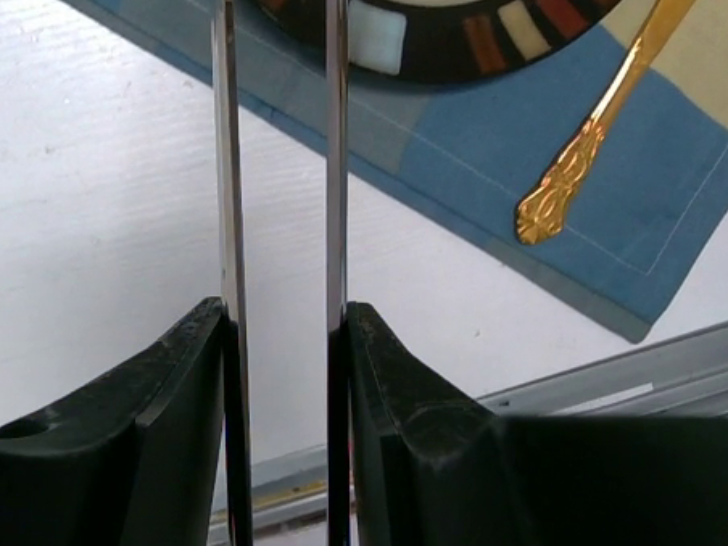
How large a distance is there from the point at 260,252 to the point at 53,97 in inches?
4.35

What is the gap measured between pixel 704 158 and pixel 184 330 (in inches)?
12.20

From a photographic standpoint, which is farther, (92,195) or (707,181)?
(707,181)

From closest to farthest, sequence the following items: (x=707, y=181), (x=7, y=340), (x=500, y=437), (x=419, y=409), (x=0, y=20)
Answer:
(x=500, y=437), (x=419, y=409), (x=0, y=20), (x=7, y=340), (x=707, y=181)

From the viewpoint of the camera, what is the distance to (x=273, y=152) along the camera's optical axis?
27.9 cm

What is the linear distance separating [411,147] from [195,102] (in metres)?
0.100

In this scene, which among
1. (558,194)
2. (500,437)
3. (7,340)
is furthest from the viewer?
(558,194)

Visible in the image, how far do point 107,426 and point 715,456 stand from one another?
2.56 inches

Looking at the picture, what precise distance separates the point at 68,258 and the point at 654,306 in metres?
0.301

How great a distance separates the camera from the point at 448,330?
33.0 cm

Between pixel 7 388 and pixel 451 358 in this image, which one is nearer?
pixel 7 388

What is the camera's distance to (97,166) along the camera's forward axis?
26.1cm

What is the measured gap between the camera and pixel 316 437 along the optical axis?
1.077 ft

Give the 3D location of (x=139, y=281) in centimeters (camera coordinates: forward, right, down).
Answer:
(28.1, -10.2, 0.4)

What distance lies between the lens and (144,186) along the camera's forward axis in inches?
10.58

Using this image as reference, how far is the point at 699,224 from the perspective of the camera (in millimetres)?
348

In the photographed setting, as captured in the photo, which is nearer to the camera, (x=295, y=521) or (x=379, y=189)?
(x=379, y=189)

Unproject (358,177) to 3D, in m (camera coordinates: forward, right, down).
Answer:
(0.293, -0.003, -0.044)

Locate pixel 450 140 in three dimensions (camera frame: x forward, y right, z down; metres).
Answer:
(0.298, 0.040, -0.062)

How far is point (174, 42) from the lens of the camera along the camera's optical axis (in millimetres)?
253

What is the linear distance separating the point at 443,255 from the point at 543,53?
0.102 meters

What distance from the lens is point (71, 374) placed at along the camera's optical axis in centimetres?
28.5

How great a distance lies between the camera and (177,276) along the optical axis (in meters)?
0.285
